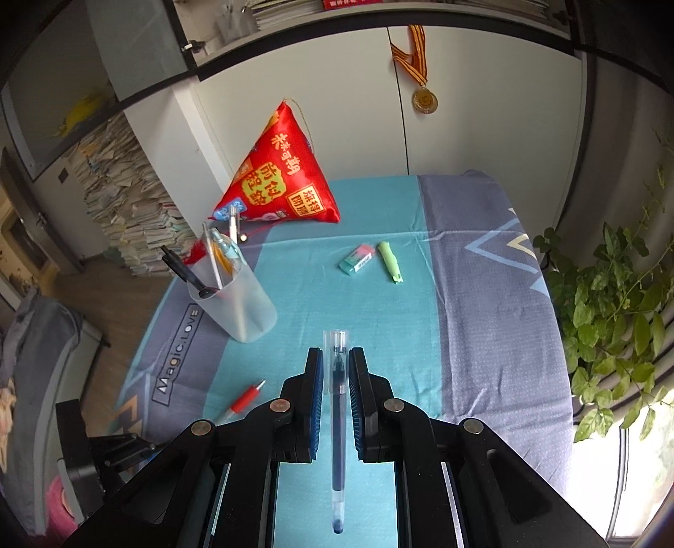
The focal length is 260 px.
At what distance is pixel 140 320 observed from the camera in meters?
1.16

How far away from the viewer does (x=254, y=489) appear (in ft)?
0.14

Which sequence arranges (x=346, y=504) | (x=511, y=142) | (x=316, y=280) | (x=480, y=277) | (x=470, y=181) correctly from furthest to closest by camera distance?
1. (x=511, y=142)
2. (x=470, y=181)
3. (x=316, y=280)
4. (x=480, y=277)
5. (x=346, y=504)

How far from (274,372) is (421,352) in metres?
0.15

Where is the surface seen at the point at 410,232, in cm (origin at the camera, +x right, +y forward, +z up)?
(10.6, 34.6, 7.8)

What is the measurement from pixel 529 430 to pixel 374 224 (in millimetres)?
333

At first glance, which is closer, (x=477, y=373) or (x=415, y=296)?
(x=477, y=373)

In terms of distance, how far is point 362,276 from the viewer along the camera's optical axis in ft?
1.05

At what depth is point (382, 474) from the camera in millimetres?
178

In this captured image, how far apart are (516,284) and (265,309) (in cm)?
30.0

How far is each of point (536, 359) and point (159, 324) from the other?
512 millimetres

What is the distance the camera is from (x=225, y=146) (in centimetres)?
63.6

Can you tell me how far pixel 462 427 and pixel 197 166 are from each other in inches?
32.35

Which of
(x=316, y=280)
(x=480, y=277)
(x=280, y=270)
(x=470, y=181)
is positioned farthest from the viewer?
(x=470, y=181)

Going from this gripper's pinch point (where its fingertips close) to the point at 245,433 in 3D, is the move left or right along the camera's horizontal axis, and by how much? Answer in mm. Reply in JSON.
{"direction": "left", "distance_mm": 27}

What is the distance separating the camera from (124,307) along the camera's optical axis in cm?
127.8

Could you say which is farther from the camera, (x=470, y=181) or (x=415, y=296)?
(x=470, y=181)

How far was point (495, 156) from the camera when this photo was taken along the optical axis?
0.53 meters

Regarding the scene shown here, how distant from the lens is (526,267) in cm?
26.7

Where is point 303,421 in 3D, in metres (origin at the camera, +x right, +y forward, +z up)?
(-0.010, 0.074, -0.042)

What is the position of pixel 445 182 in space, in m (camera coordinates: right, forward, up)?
(0.198, 0.409, 0.190)

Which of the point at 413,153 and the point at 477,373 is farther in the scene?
the point at 413,153

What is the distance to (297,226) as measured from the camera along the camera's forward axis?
0.41 meters

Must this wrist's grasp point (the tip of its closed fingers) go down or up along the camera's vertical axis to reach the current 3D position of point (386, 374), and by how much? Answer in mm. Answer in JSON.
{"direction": "down", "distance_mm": 47}

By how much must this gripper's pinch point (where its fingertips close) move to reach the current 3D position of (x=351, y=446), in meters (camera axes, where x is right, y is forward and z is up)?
(0.014, 0.072, -0.105)

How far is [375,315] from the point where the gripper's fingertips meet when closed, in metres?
0.16

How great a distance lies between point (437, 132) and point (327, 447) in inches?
26.41
